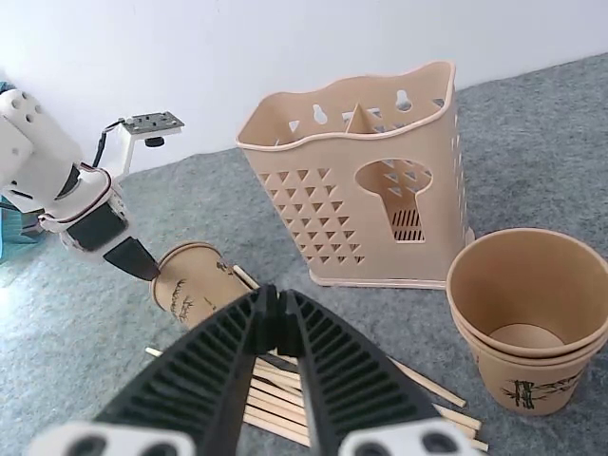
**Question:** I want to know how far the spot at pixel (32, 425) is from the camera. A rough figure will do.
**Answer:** About 389 millimeters.

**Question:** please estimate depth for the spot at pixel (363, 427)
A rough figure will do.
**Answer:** Close to 82 millimeters.

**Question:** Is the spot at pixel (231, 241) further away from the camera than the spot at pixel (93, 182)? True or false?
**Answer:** True.

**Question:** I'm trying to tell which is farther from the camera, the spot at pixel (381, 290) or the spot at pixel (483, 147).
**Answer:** The spot at pixel (483, 147) is more distant.

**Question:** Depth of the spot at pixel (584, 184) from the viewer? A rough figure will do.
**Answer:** 372 millimeters from the camera.

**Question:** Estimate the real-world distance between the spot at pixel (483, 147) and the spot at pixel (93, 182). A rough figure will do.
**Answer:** About 368 millimeters, straight-line.

